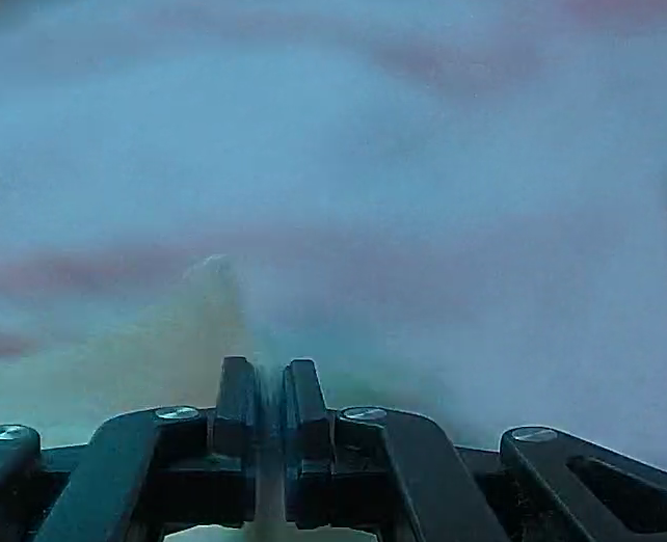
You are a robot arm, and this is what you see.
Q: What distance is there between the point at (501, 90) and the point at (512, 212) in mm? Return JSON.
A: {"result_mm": 69}
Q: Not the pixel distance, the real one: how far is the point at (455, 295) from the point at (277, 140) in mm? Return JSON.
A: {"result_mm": 131}
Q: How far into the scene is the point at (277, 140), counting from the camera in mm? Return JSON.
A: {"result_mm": 301}
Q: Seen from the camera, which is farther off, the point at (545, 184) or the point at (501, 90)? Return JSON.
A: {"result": "point at (501, 90)"}
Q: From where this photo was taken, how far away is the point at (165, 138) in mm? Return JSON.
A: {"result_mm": 346}
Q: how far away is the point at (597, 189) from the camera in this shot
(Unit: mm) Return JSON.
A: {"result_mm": 203}
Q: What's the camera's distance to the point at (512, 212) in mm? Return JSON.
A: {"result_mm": 211}
